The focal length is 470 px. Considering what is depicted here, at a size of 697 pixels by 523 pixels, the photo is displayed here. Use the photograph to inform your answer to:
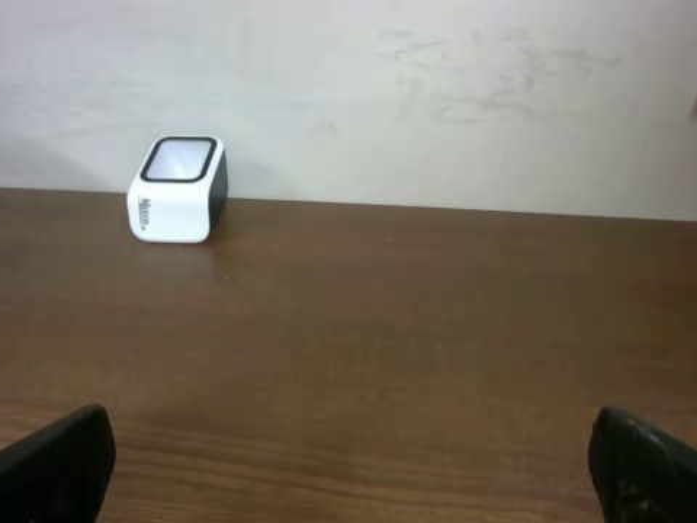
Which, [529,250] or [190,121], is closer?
[529,250]

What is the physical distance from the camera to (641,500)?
0.262ft

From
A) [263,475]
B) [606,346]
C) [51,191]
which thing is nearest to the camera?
[263,475]

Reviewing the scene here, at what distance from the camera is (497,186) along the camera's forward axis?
60.5cm

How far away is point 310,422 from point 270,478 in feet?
0.155

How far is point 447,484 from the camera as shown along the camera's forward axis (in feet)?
0.905

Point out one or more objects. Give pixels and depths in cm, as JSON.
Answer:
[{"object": "bench", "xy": [465, 320], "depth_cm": 41.5}, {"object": "white scanner", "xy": [177, 191], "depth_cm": 50.4}]

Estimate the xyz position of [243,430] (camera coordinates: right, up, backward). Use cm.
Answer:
(-6.9, -11.0, -30.6)

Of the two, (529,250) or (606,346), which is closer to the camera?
(606,346)

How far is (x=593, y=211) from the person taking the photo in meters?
0.609

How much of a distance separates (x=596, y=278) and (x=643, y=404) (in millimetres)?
174

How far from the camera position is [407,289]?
0.456m

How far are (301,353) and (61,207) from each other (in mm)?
441

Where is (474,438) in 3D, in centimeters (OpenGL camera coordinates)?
(8.1, -11.4, -30.4)

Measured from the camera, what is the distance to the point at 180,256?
50.3 cm

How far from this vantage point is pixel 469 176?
60.2 cm

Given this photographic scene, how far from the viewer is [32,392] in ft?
1.083

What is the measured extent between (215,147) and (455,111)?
0.947ft
